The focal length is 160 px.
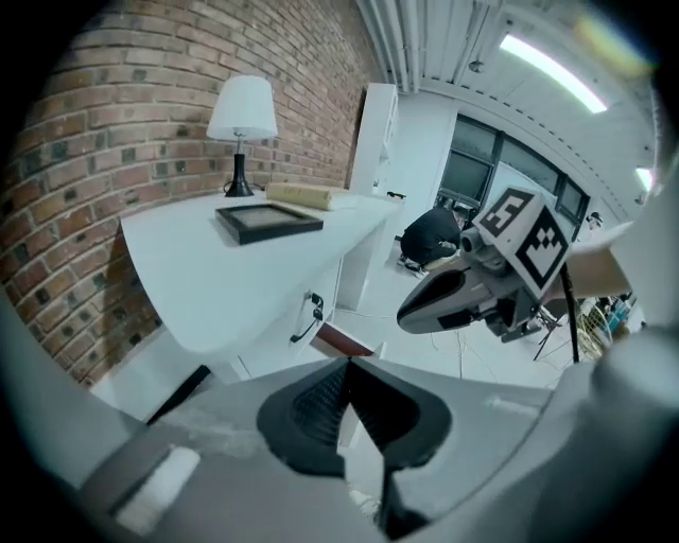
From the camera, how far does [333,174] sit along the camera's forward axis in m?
1.26

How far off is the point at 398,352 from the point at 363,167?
1.62 m

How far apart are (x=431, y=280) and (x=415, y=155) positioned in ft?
8.99

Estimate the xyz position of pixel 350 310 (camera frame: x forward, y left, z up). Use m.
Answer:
(1.146, -0.062, -0.246)

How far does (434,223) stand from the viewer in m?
1.35

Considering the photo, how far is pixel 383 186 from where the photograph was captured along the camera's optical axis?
2.00 m

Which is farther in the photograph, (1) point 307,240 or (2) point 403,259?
(2) point 403,259

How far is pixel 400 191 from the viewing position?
2.27 m

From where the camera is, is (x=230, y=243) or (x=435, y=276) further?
(x=435, y=276)

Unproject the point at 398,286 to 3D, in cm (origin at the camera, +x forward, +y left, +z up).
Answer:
(149.5, -54.3, -10.1)

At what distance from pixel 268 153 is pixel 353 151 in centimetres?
118.2

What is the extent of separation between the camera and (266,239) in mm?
164

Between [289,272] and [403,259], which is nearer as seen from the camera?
[289,272]

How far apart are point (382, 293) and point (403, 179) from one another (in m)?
1.94

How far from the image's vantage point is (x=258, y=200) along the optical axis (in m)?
0.38

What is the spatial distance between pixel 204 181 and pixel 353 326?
1061 mm

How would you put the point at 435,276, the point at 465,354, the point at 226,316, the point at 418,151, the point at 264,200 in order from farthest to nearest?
the point at 418,151 → the point at 465,354 → the point at 264,200 → the point at 435,276 → the point at 226,316

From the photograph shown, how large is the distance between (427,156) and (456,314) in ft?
9.23

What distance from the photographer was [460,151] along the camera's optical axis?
1.90 meters

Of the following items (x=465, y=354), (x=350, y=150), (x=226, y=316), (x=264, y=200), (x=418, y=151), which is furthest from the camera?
(x=418, y=151)

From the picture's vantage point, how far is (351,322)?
3.419 ft

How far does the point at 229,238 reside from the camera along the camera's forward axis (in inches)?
6.34

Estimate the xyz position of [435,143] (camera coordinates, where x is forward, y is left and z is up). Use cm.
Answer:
(178.0, -139.4, 199.1)
